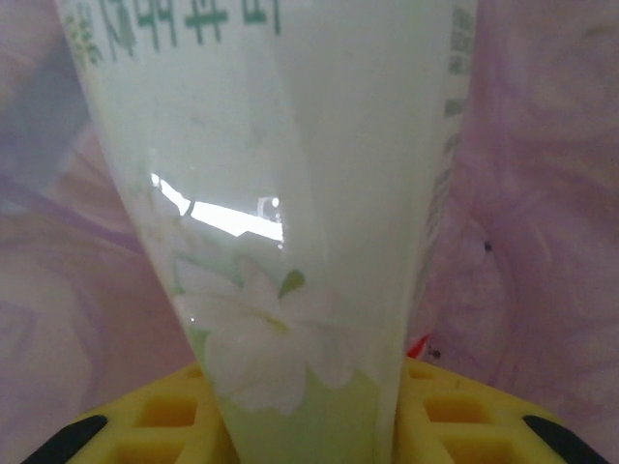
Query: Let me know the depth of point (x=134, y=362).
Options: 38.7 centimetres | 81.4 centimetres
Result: 38.7 centimetres
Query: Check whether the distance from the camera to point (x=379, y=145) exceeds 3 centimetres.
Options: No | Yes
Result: Yes
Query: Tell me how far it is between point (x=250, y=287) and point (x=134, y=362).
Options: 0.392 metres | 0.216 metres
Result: 0.392 metres
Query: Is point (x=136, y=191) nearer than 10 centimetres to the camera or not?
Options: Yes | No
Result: Yes
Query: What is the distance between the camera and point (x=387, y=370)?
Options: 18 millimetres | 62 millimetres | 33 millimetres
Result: 62 millimetres
